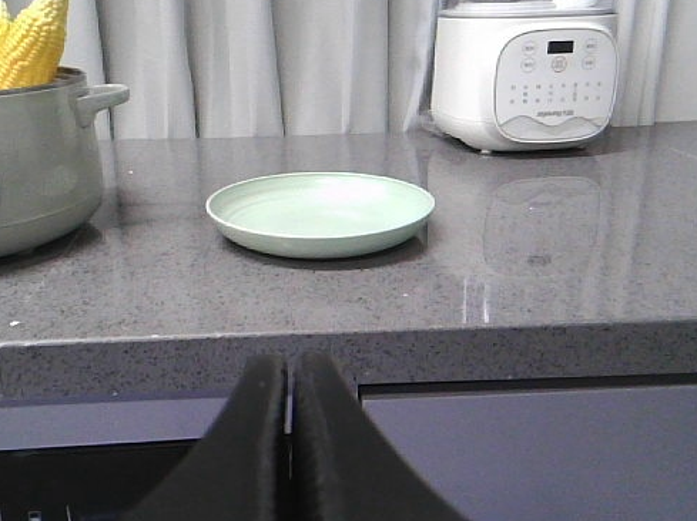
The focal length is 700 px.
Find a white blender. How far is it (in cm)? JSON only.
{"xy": [525, 80], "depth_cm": 81.9}
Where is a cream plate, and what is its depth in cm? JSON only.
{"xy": [312, 215], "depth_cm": 63.6}
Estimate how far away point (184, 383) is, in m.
0.446
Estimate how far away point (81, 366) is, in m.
0.438
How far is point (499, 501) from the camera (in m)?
0.502
